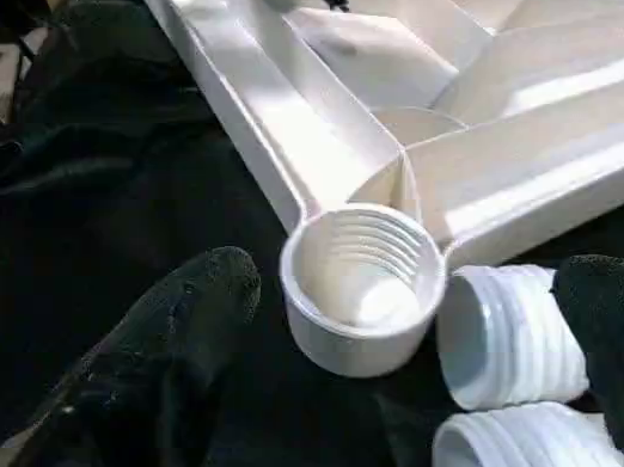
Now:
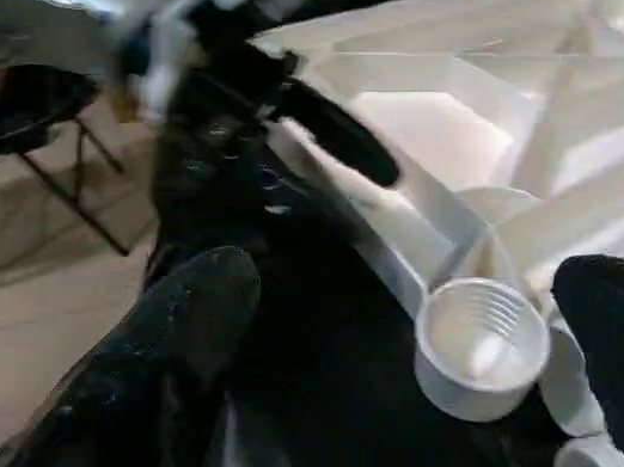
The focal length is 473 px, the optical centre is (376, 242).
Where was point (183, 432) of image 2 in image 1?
on the gripper
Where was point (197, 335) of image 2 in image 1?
on the gripper
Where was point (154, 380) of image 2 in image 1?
on the gripper
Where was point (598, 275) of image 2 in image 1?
on the gripper
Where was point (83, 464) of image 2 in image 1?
on the gripper
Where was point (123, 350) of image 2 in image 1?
on the gripper
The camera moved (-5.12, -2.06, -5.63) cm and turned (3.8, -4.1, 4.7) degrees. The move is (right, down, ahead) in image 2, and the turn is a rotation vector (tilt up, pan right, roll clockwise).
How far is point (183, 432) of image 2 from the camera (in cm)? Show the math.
Same point in image 1: it moves with the camera, so can't triangulate
Estimated depth ≈ 7.0 cm
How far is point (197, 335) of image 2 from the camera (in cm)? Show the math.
Same point in image 1: it moves with the camera, so can't triangulate
Estimated depth ≈ 7.6 cm
